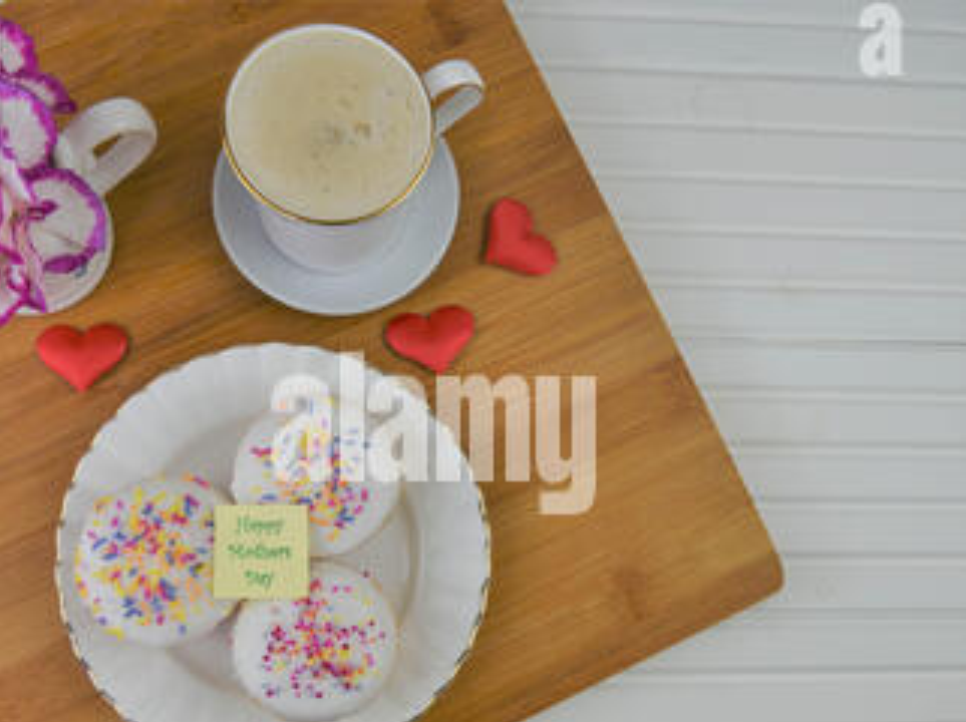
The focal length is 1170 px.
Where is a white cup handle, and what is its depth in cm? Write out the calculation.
Pixel: (100, 133)
Edge pixels: (58, 163), (151, 118)
Span in pixels = √((151 - 58)² + (163 - 118)²) = 103 px
True span ≈ 4.0 cm
Depth = focal length × true span / span in pixels = 1170 × 4.0 / 103 = 45.4 cm
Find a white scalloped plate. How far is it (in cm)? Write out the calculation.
Pixel: (203, 669)
Edge pixels: (106, 425), (422, 711)
Span in pixels = √((422 - 106)² + (711 - 425)²) = 426 px
True span ≈ 17.5 cm
Depth = focal length × true span / span in pixels = 1170 × 17.5 / 426 = 48.1 cm
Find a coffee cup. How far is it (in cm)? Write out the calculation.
Pixel: (338, 139)
Edge pixels: (275, 245), (392, 49)
Span in pixels = √((392 - 275)² + (245 - 49)²) = 228 px
True span ≈ 8.9 cm
Depth = focal length × true span / span in pixels = 1170 × 8.9 / 228 = 45.7 cm
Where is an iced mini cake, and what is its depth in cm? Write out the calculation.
Pixel: (151, 561)
Edge pixels: (145, 642), (161, 479)
Span in pixels = √((161 - 145)² + (642 - 479)²) = 164 px
True span ≈ 6.5 cm
Depth = focal length × true span / span in pixels = 1170 × 6.5 / 164 = 46.4 cm
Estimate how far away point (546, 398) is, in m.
0.519
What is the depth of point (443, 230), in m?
0.508
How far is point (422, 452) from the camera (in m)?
0.488
